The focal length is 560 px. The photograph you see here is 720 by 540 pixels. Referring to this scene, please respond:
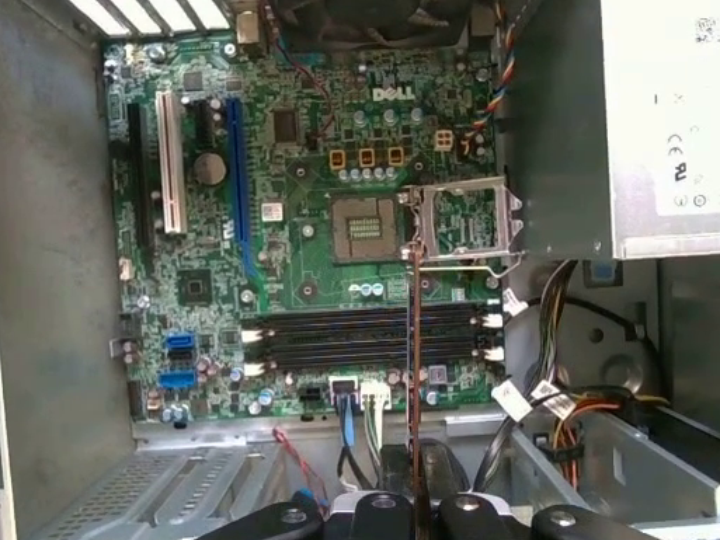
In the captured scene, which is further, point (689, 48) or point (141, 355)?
point (141, 355)

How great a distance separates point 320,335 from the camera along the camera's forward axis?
13.86 inches

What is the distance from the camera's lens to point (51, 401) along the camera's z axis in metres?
0.280

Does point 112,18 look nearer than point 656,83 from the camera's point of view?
No

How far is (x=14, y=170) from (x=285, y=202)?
14.6 centimetres

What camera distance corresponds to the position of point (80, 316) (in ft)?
1.031

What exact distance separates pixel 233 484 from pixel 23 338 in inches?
5.09

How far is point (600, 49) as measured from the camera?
215 mm

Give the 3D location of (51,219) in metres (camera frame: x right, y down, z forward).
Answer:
(-0.162, -0.026, 0.295)

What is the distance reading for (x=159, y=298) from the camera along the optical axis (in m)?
0.357

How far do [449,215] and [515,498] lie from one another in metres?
0.185

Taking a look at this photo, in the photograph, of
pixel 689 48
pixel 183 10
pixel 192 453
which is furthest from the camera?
pixel 192 453

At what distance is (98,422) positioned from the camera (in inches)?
12.75

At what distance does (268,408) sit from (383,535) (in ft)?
0.886

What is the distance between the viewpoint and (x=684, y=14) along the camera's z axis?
211mm

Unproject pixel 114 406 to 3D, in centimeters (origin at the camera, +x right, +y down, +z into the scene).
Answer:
(-15.3, 8.5, 34.4)

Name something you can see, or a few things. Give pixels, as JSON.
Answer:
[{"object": "ram", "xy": [411, 356]}]

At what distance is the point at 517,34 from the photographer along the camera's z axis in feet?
1.056
